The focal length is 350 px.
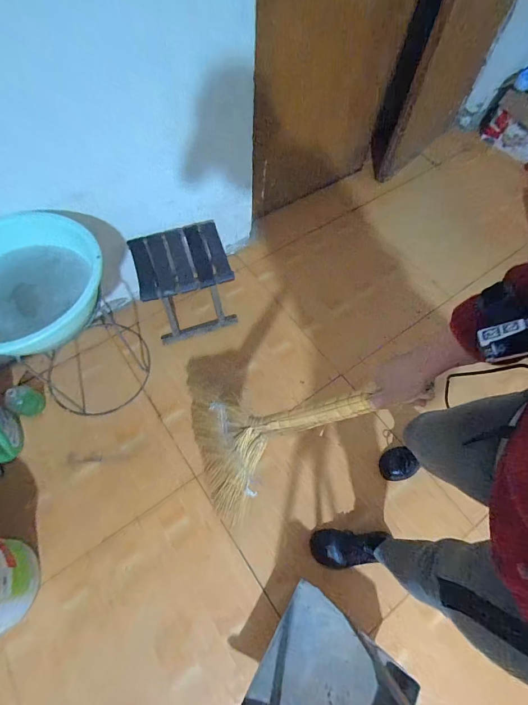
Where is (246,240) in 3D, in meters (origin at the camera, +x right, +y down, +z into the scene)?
(-0.074, -0.478, 1.494)

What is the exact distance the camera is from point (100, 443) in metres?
1.143

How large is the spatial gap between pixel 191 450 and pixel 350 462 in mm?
525

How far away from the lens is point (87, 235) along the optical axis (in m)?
0.808

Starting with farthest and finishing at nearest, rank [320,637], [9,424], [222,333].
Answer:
[222,333], [9,424], [320,637]

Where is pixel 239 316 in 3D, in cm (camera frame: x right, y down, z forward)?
(-9.6, -14.0, 136.5)

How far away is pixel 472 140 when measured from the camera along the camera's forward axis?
1941mm

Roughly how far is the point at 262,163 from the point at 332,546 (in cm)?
142.8

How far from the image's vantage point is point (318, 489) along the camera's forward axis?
1.107 meters

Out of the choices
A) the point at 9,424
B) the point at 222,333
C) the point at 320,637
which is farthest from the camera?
the point at 222,333

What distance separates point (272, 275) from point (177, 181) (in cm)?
50.4

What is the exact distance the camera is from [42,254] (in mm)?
856

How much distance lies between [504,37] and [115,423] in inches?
99.78

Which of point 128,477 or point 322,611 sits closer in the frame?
point 322,611

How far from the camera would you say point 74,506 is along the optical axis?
41.20 inches

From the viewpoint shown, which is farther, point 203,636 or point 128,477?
point 128,477

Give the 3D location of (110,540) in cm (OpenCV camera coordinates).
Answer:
(-45.2, 55.2, 102.4)

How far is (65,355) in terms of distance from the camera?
124.8cm

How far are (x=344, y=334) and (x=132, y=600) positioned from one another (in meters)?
1.121

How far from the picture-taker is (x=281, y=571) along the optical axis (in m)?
0.985

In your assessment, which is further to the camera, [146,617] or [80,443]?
[80,443]

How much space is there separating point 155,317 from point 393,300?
963 mm

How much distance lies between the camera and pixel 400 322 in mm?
1444
